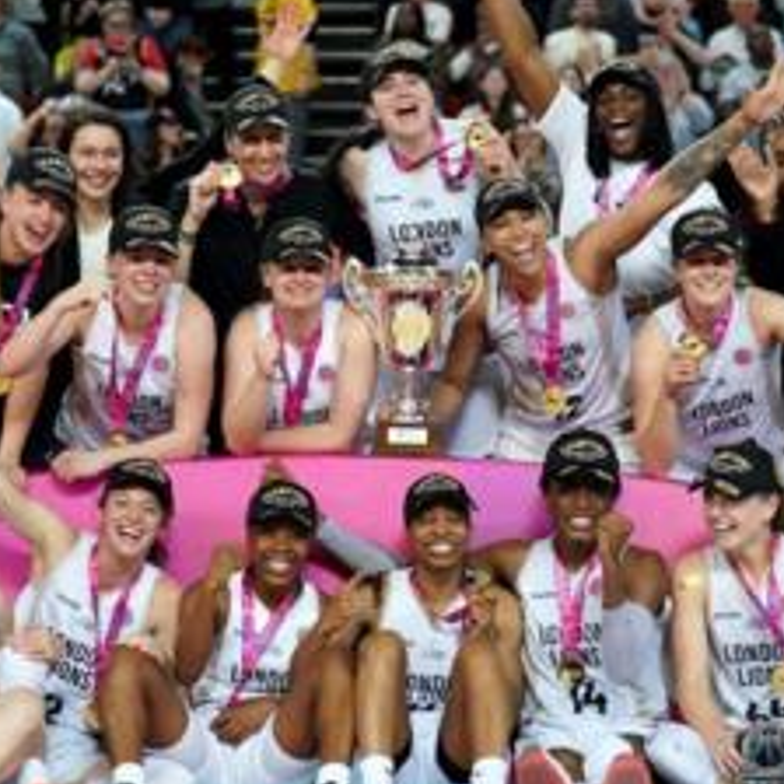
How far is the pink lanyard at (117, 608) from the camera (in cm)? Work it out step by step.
Edge pixels: (130, 578), (99, 679)
Actual size ~ 28.9 cm
Size in the image = sqrt((130 - 99)**2 + (679 - 578)**2) = 106 px
Focal length ~ 3200 px
Depth = focal length * actual size / size in the image = 3200 * 28.9 / 106 = 872.5 cm
